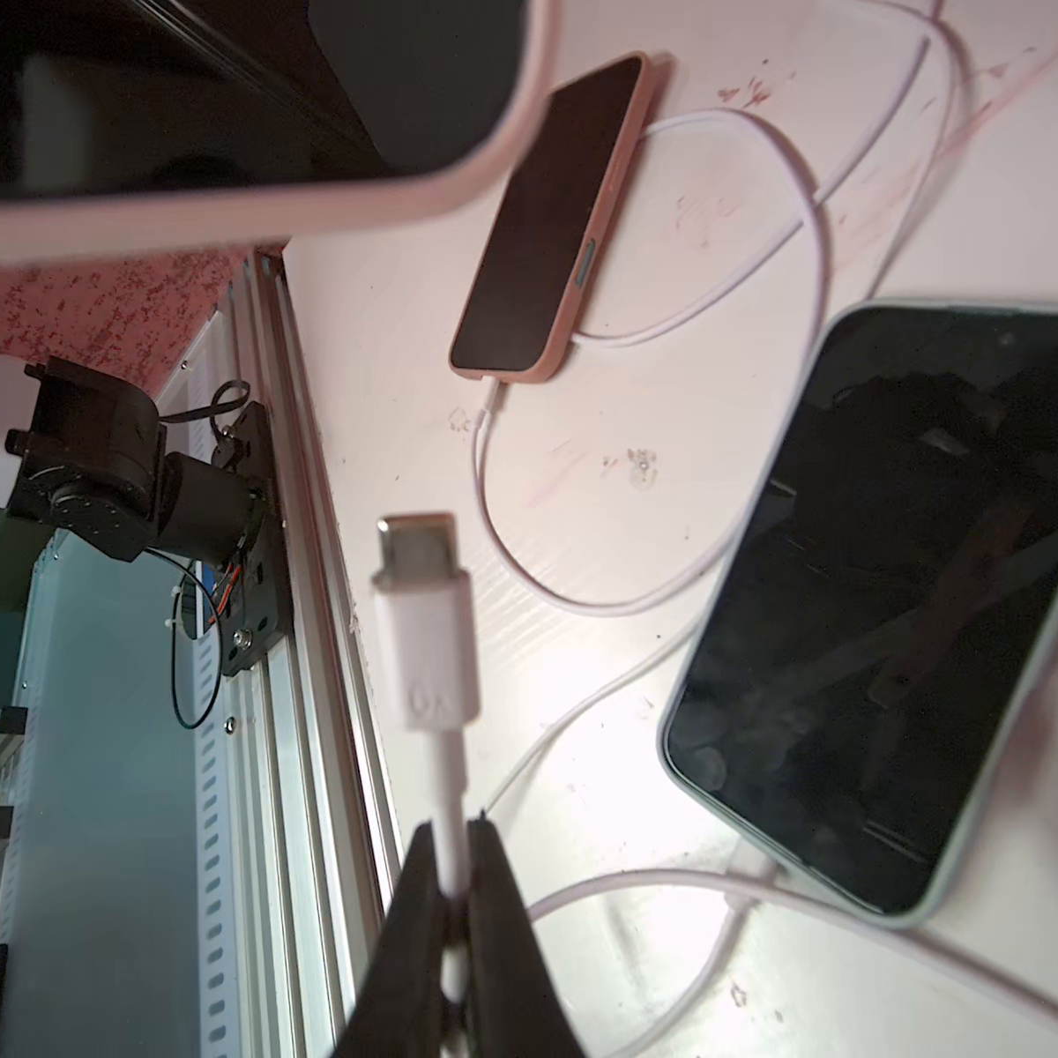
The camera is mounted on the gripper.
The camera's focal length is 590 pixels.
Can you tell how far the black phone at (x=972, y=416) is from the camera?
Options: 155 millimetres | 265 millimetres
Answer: 155 millimetres
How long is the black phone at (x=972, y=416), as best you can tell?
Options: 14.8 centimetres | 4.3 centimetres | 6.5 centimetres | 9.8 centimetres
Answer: 14.8 centimetres
